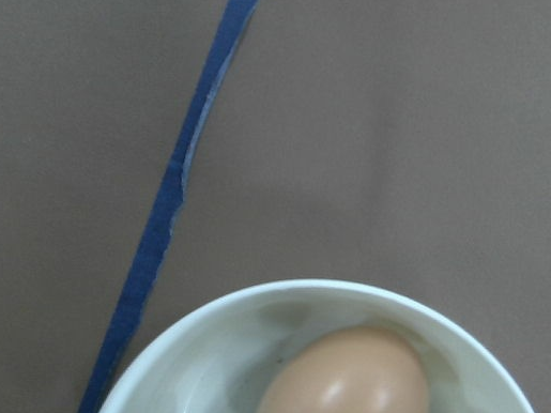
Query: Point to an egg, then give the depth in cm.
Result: (x=340, y=396), 13.8 centimeters
